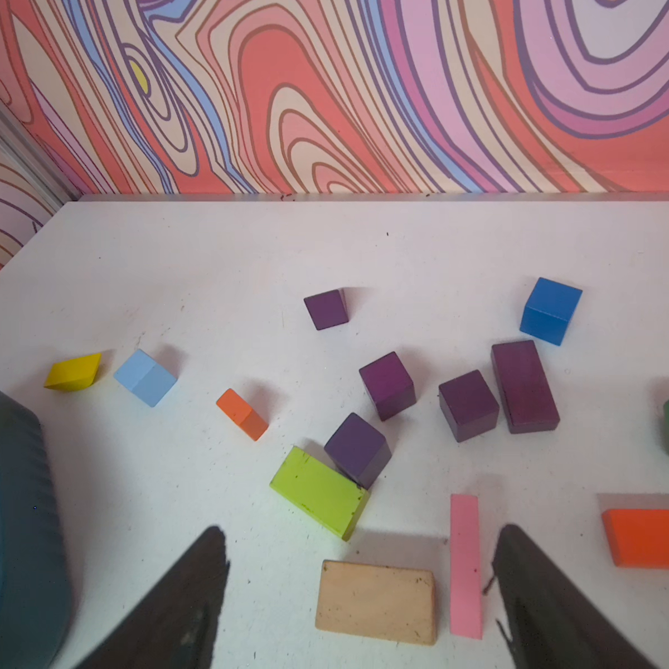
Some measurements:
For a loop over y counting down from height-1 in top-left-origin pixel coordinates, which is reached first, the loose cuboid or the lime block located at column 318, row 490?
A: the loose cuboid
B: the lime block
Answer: B
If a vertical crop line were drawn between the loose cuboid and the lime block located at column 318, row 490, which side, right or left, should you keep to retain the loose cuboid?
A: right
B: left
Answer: A
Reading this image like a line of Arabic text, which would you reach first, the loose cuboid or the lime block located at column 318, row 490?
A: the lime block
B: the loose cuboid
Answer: B
